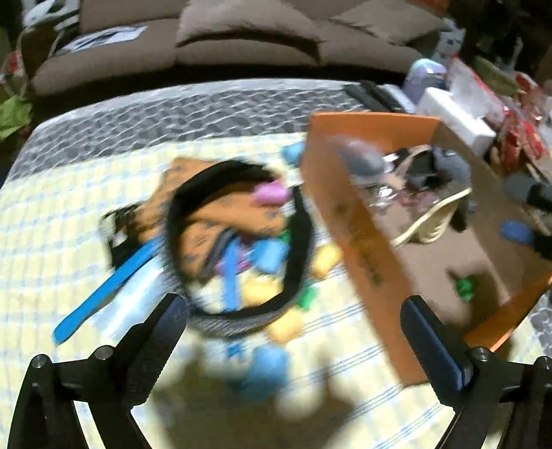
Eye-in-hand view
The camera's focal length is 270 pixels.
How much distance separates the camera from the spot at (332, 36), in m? It's 0.954 m away.
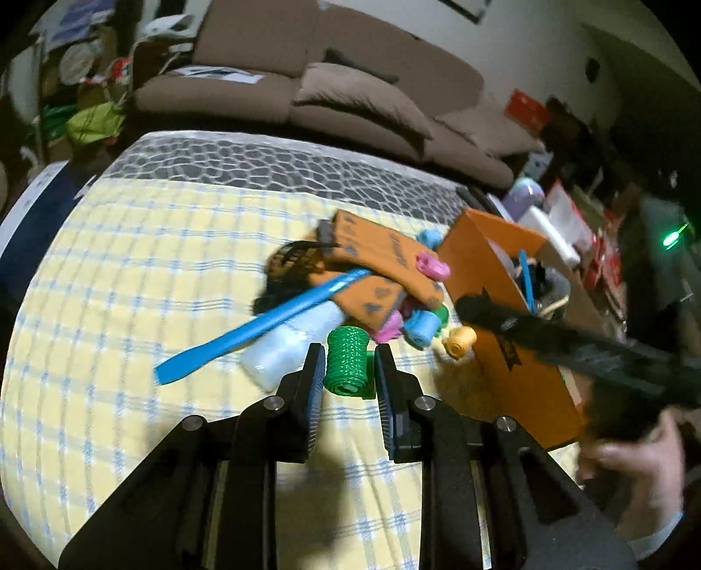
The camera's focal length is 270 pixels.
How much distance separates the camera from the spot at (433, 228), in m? It's 0.436 m away.
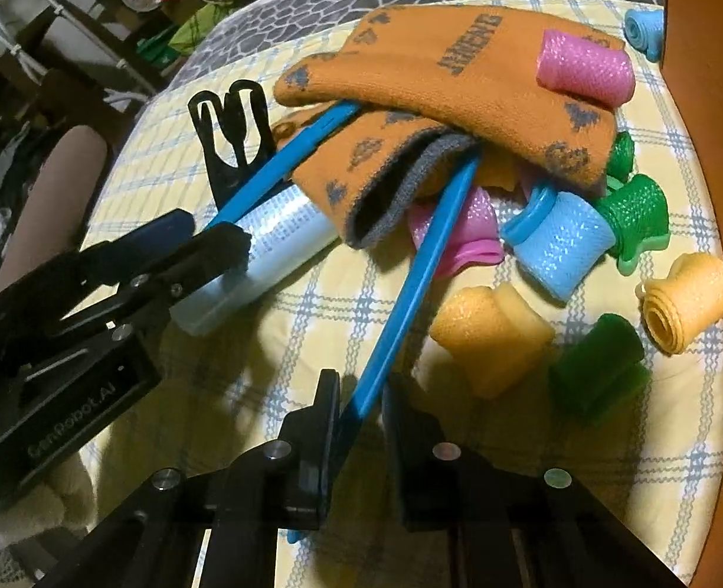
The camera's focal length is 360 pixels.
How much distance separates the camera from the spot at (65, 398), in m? It's 0.060 m away.
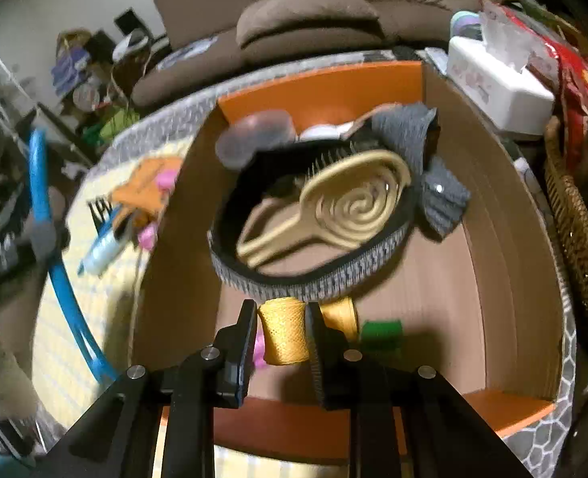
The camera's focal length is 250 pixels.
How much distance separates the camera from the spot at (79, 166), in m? It's 0.948 m away.
